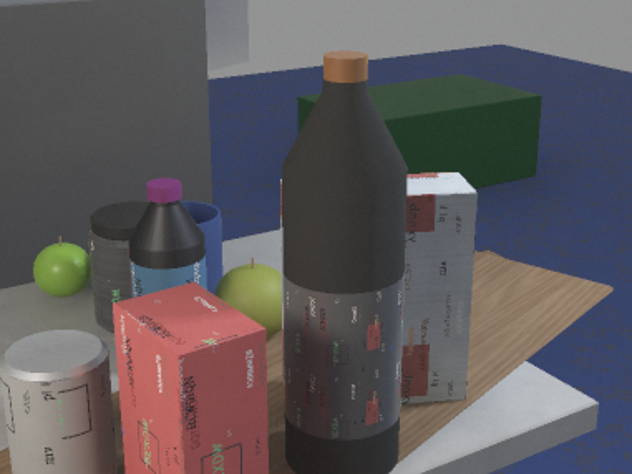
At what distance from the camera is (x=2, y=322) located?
999 mm

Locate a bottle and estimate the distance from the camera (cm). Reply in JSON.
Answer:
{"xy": [344, 284], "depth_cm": 67.9}

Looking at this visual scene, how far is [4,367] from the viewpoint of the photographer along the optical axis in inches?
26.94

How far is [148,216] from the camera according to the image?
871mm

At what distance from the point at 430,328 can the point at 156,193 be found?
0.261 meters

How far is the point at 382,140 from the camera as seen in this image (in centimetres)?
66.9

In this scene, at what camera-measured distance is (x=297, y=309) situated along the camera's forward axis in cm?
70.1

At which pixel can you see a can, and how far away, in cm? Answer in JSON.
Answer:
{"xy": [60, 418], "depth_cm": 68.1}

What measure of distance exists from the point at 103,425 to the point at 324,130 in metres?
0.260

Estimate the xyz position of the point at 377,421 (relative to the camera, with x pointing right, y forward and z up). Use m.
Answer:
(0.045, 0.725, -0.134)

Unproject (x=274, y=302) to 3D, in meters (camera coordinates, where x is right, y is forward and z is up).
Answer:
(-0.038, 0.926, -0.061)

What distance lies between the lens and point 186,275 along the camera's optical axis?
0.876m

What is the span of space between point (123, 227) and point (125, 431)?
0.286m

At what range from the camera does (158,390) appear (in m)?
0.623

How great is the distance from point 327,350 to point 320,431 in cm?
6.6

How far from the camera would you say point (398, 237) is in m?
0.689

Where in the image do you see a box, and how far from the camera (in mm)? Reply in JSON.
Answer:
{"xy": [194, 423], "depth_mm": 610}
